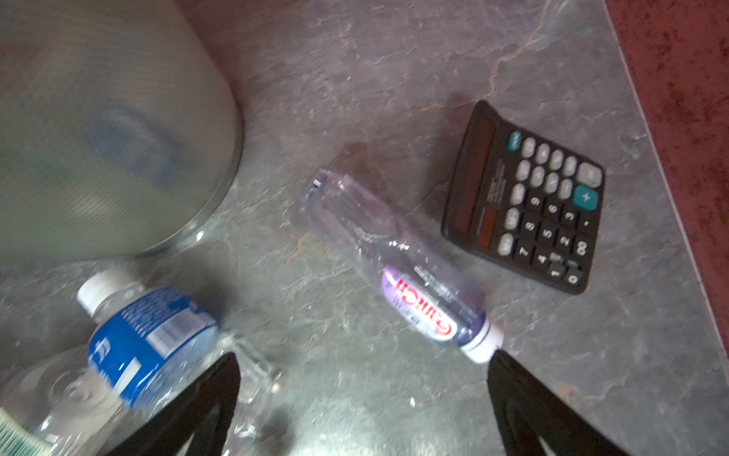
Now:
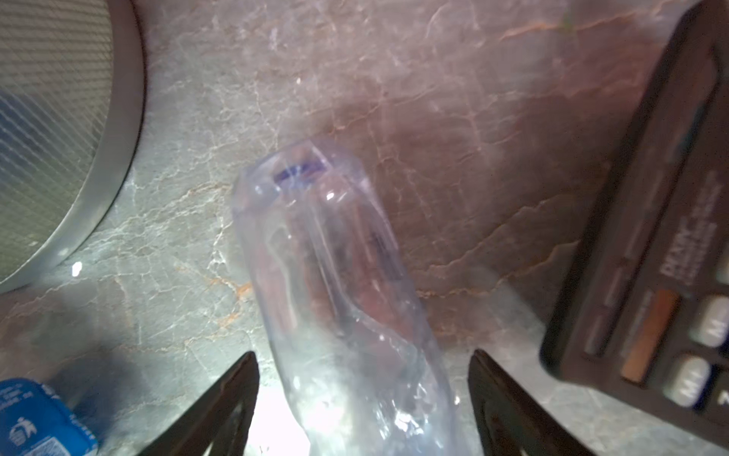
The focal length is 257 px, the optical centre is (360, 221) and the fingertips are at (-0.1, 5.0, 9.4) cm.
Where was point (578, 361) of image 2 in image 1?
[456, 231]
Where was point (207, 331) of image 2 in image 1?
[279, 263]
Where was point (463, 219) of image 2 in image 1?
[411, 193]
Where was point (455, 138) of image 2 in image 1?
[403, 156]
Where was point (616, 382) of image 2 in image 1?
[476, 245]
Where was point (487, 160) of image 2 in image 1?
[419, 165]
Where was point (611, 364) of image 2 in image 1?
[473, 237]
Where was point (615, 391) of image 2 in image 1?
[474, 250]
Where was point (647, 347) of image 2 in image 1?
[488, 232]
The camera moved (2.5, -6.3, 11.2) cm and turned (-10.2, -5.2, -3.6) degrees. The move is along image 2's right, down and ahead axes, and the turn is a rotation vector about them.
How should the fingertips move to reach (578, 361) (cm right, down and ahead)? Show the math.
Same point in image 1: (456, 231)
Lens distortion: small
With the camera's turn undone = (456, 231) rotated by (10.2, 5.2, 3.6) degrees = (485, 192)
Shift in y = 192 - 361 = -169 px
Pixels from centre = 192 - 221 = -29 px
Depth = (focal length * move down - pixels from centre * move ahead) / shift = (257 * (-6.3) - (-29) * 11.2) / (-169) = (-1619.1 - (-324.8)) / (-169) = -1294.3 / (-169) = 7.7 cm
Right of the camera ~ 6.6 cm
Down from the camera ~ 3.9 cm
Offset = (right, down, depth) - fingertips = (6.6, 3.9, 7.7) - (-0.1, 5.0, 9.4) = (6.7, -1.1, -1.7) cm
Is that point where the fingertips would close? no
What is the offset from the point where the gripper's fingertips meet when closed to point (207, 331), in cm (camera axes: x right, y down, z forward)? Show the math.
Same point in image 1: (279, 263)
Lens distortion: small
With the camera's turn undone = (279, 263) rotated by (10.2, 5.2, 3.6) degrees = (304, 212)
Shift in y = 212 - 331 = -119 px
Pixels from centre = 212 - 221 = -9 px
Depth = (focal length * move down - pixels from centre * move ahead) / shift = (257 * (-6.3) - (-9) * 11.2) / (-119) = (-1619.1 - (-100.8)) / (-119) = -1518.3 / (-119) = 12.8 cm
Right of the camera ~ -7.6 cm
Down from the camera ~ 5.2 cm
Offset = (right, down, depth) - fingertips = (-7.6, 5.2, 12.8) - (-0.1, 5.0, 9.4) = (-7.5, 0.2, 3.4) cm
Is that point where the fingertips would close? no
